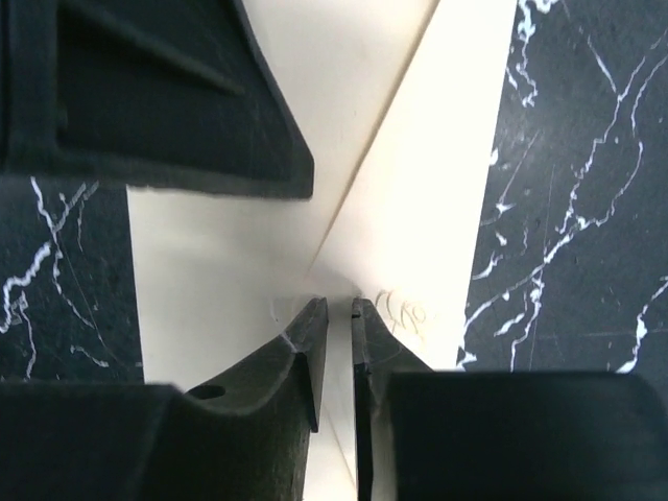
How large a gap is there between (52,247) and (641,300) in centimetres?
19.9

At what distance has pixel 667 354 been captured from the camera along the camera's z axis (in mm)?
159

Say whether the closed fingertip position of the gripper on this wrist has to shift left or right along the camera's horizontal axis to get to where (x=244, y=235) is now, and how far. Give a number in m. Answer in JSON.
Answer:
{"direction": "left", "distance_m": 0.029}

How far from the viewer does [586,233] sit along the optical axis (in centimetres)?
14.5

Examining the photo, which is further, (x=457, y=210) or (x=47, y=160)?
(x=457, y=210)

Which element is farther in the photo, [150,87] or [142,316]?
[142,316]

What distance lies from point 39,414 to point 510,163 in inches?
5.32

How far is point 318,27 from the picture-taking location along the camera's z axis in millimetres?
125

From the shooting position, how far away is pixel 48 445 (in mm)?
32

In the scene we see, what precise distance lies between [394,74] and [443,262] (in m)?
0.060

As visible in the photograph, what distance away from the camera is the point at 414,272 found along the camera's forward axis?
0.483 feet

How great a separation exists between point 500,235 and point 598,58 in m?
0.059

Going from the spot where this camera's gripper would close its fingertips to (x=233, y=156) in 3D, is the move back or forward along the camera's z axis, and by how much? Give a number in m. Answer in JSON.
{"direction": "back", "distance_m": 0.047}

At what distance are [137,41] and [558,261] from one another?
13.5 centimetres

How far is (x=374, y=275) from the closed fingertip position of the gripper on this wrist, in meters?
0.017

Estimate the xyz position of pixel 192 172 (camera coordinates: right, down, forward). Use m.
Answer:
(-0.027, -0.015, 0.089)

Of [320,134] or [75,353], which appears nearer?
[320,134]

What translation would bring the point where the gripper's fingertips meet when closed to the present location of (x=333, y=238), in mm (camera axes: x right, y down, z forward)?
(-1, -23, -6)

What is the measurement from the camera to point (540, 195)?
141 millimetres

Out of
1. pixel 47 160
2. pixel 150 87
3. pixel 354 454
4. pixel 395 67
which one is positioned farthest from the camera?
pixel 354 454

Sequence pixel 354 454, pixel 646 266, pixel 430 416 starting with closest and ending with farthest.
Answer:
pixel 430 416
pixel 646 266
pixel 354 454

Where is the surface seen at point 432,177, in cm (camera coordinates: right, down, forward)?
(3.0, -2.2, 13.8)

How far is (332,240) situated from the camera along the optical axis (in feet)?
0.472

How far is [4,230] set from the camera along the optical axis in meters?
0.146

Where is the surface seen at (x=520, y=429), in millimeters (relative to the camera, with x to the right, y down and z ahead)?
(13, 12, 31)

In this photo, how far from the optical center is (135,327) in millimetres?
157

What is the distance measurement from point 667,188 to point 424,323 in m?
0.090
